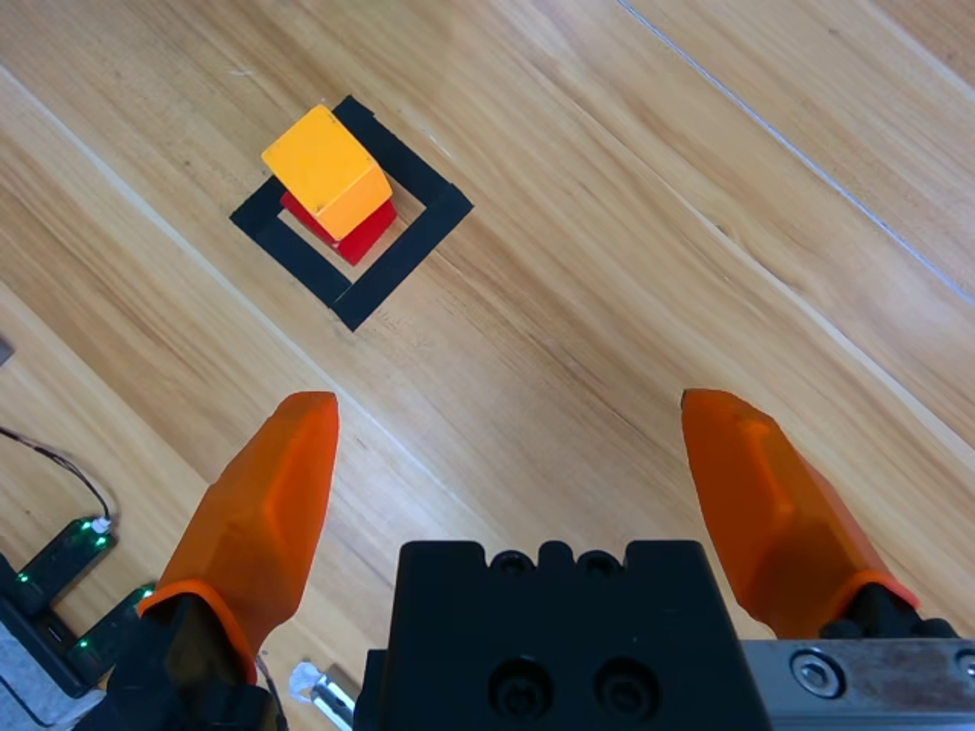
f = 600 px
How much jaw opening does the small solid yellow cube seen at x=326, y=168 require? Use a full sentence. The small solid yellow cube seen at x=326, y=168 measures 4 centimeters across.
What is the real-world size of the small solid yellow cube seen at x=326, y=168 at its longest? Use a full sentence. Judging from the image, the small solid yellow cube seen at x=326, y=168 is about 5 centimeters long.
How far away does the small solid yellow cube seen at x=326, y=168 sit from the point where this was shot? Use a full sentence. Measured from the camera, the small solid yellow cube seen at x=326, y=168 is 27 centimeters away.
